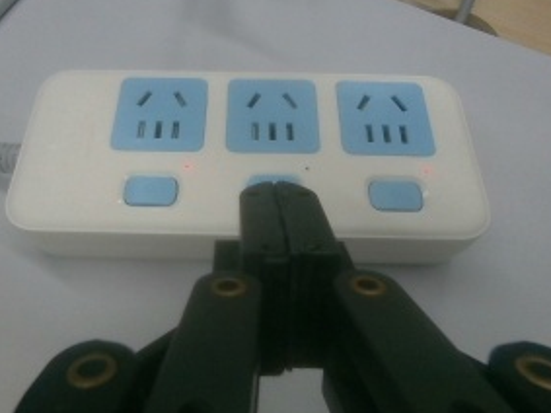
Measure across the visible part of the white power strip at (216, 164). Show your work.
Real size ≈ 16.4 cm
Endpoints: (17, 161), (478, 170)
Size in the image = √((478 − 17)² + (170 − 161)²) = 461 px
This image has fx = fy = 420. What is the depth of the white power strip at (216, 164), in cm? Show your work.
Distance from the camera = focal length × real size ÷ size in the image = 420 × 16.4 ÷ 461 = 14.9 cm
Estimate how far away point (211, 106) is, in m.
0.161
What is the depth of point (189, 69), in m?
0.208
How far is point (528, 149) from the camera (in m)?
0.188
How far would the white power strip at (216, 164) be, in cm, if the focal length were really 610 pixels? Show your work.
Distance from the camera = focal length × real size ÷ size in the image = 610 × 16.4 ÷ 461 = 21.7 cm
